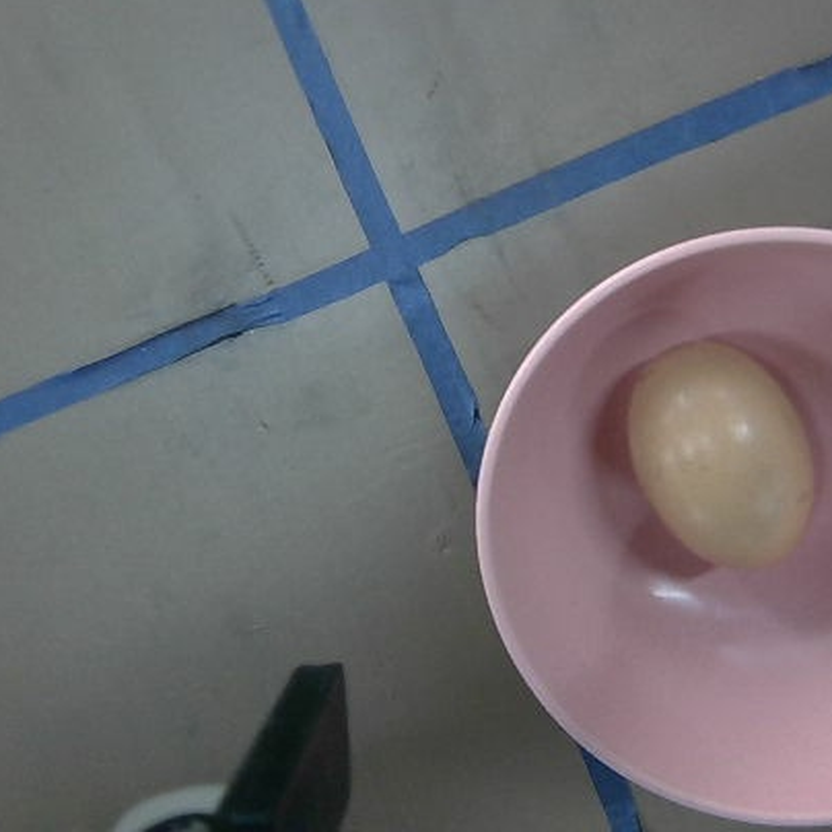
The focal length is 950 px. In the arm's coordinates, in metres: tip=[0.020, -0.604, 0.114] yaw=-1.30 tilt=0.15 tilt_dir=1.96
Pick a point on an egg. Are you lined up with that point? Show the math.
Egg: pixel (717, 435)
Where the gripper would land: (655, 504)
Offset right in the image ≈ 0.016 m
Offset up in the image ≈ 0.027 m
Image right, in the arm's axes = (cos(yaw), sin(yaw)) = (cos(-1.30), sin(-1.30)) = (0.267, -0.964)
Image up, in the arm's axes = (-sin(yaw), cos(yaw)) = (0.964, 0.267)
Move = offset right * image right + offset up * image up = 0.016 * (0.267, -0.964) + 0.027 * (0.964, 0.267) = (0.030, -0.008) m
Goal = tip + move = (0.020, -0.604) + (0.030, -0.008) = (0.050, -0.612) m
Distance to move = sqrt(0.030^2 + (-0.008)^2) = 0.031 m
Lined up (within 0.02 m)? 0.031 >= 0.02, so no
